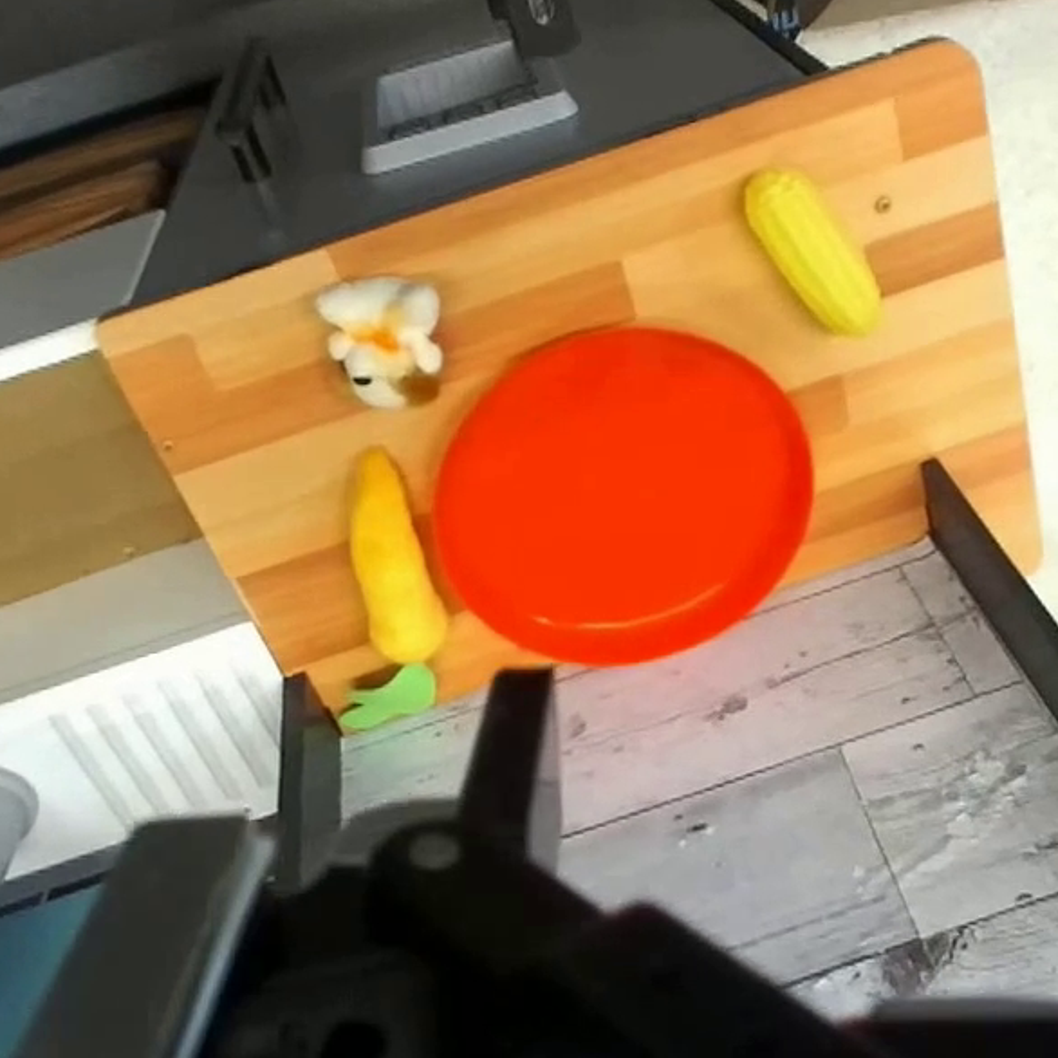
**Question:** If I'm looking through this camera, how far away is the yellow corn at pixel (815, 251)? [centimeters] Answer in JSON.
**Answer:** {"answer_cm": 57.8}

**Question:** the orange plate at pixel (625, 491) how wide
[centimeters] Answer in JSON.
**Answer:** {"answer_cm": 18.0}

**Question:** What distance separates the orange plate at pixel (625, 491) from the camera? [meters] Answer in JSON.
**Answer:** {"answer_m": 0.633}

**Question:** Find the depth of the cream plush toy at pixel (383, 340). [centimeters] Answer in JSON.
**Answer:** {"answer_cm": 55.2}

